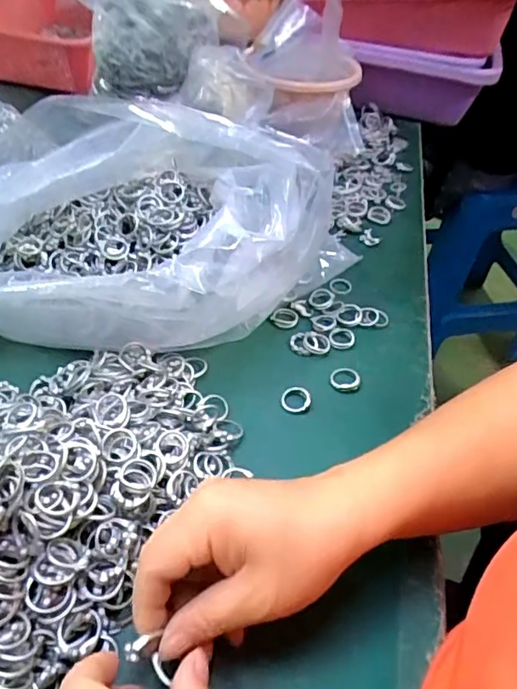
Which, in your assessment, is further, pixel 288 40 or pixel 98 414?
pixel 288 40

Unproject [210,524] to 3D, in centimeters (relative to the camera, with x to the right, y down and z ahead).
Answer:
(-2.2, 8.2, 25.0)

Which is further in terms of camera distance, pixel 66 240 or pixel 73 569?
pixel 66 240

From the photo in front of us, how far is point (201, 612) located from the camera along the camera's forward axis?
0.836 feet

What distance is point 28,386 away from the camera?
39.7 centimetres

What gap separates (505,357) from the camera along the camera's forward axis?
142.6 centimetres

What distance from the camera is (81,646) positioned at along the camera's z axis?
272 mm

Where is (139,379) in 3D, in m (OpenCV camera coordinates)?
(-0.085, 0.025, 0.391)

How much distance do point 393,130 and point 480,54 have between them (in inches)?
4.67

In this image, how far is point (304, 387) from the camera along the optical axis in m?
0.41

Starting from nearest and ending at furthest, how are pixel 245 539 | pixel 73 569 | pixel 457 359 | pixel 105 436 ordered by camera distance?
1. pixel 245 539
2. pixel 73 569
3. pixel 105 436
4. pixel 457 359

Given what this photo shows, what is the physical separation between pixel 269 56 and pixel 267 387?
0.38 metres

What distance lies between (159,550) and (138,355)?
0.19 meters

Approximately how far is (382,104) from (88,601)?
2.003 feet

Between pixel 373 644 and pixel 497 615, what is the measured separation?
9.2 cm

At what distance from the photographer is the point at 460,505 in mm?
295

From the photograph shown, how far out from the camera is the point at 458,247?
1095mm

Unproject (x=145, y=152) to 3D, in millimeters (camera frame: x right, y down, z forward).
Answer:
(-95, -161, 461)

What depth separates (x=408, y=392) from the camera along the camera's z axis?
0.42m

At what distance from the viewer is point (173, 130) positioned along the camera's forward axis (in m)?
0.44

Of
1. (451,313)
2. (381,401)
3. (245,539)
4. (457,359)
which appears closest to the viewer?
(245,539)

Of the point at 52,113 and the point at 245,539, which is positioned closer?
the point at 245,539

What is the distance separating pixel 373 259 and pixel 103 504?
13.36 inches
